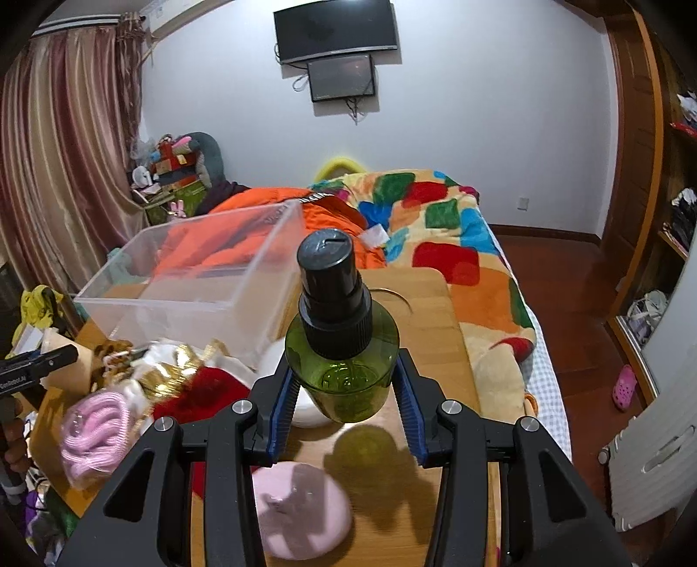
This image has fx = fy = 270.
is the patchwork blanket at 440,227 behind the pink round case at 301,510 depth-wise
yes
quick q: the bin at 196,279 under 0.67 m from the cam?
yes
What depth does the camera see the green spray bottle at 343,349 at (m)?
0.086 m
